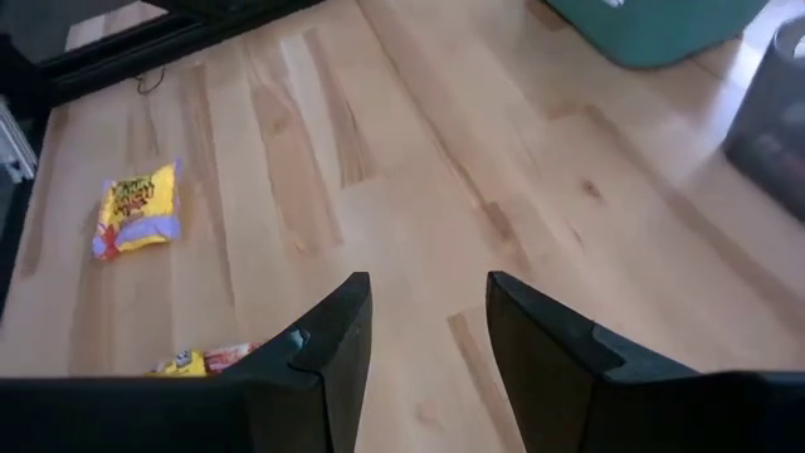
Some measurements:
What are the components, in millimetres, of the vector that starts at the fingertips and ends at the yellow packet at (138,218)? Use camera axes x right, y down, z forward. (-220, -24, 217)
